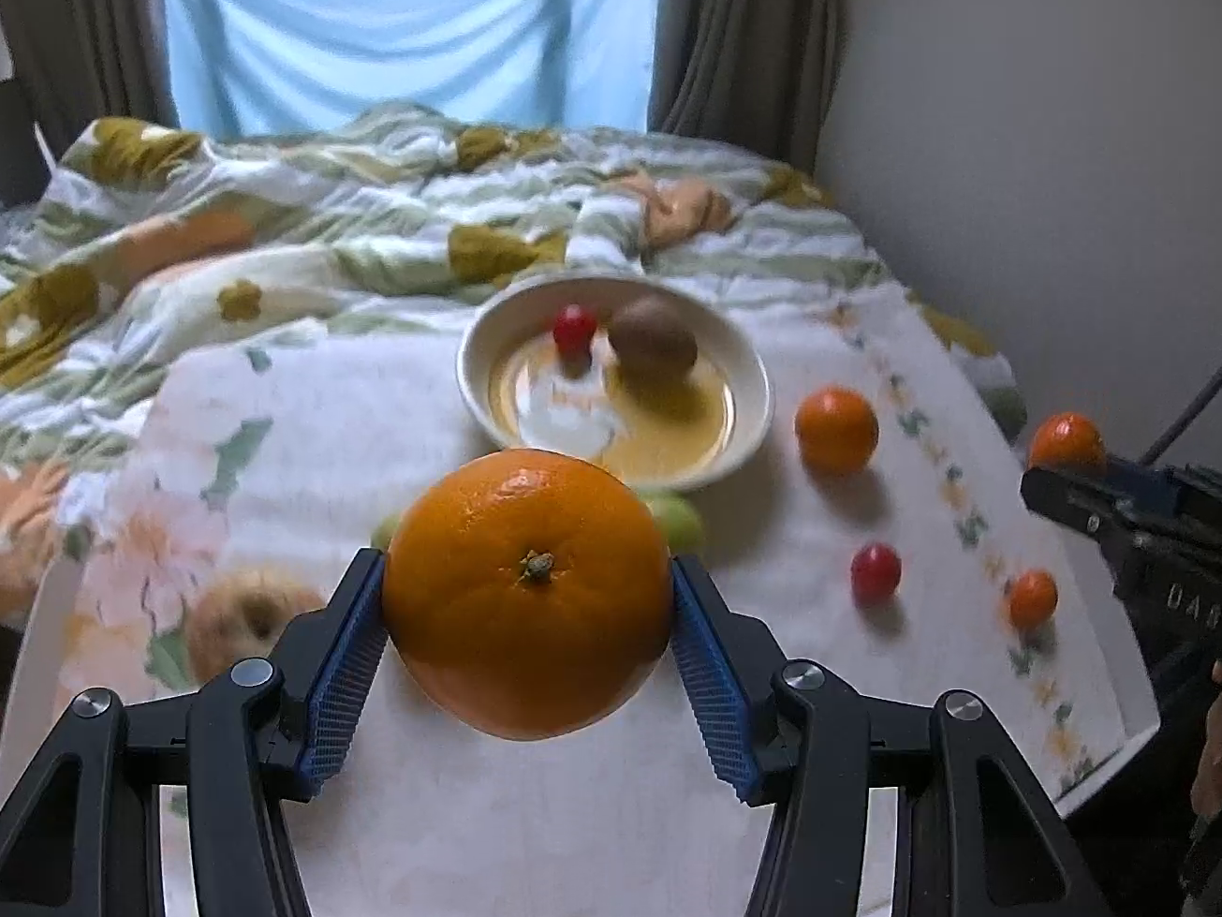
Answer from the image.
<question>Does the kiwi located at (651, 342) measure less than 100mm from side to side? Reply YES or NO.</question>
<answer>YES</answer>
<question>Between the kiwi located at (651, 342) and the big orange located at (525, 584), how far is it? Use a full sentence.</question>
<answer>The 3D distance between the big orange located at (525, 584) and the kiwi located at (651, 342) comes to 292mm.</answer>
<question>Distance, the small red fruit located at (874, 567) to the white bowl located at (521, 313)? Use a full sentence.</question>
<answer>In the real scene, the small red fruit located at (874, 567) and the white bowl located at (521, 313) are separated by 284mm, point to point.</answer>
